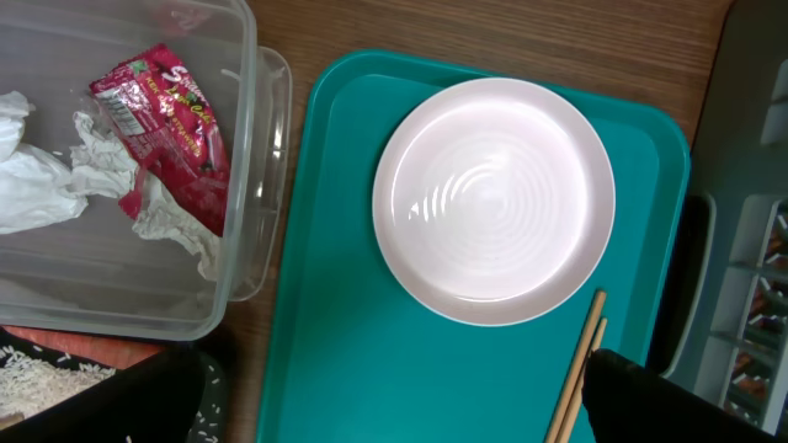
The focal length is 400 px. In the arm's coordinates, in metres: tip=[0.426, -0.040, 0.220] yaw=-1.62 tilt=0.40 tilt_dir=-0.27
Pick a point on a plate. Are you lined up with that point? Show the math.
Plate: at (494, 192)
Spot straight below the gripper: (367, 246)
Offset right in the image: about 0.099 m
Offset up in the image: about 0.044 m
Image right, in the arm's axes = (cos(yaw), sin(yaw)) = (cos(-1.62), sin(-1.62)) = (-0.049, -0.999)
Image up, in the arm's axes = (-sin(yaw), cos(yaw)) = (0.999, -0.049)
Move = offset right * image right + offset up * image up = 0.099 * (-0.049, -0.999) + 0.044 * (0.999, -0.049) = (0.039, -0.101) m
New position = tip + move = (0.426, -0.040) + (0.039, -0.101) = (0.465, -0.141) m
Distance to move = sqrt(0.039^2 + (-0.101)^2) = 0.108 m
Lined up (within 0.02 m)? 0.108 >= 0.02, so no
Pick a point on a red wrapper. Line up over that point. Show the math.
Red wrapper: at (149, 94)
Spot straight below the gripper: (367, 246)
Offset right in the image: about -0.149 m
Offset up in the image: about 0.108 m
Image right, in the arm's axes = (cos(yaw), sin(yaw)) = (cos(-1.62), sin(-1.62)) = (-0.049, -0.999)
Image up, in the arm's axes = (-sin(yaw), cos(yaw)) = (0.999, -0.049)
Move = offset right * image right + offset up * image up = -0.149 * (-0.049, -0.999) + 0.108 * (0.999, -0.049) = (0.115, 0.144) m
New position = tip + move = (0.426, -0.040) + (0.115, 0.144) = (0.541, 0.104) m
Distance to move = sqrt(0.115^2 + 0.144^2) = 0.184 m
Already lined up (within 0.02 m)? 0.184 >= 0.02, so no
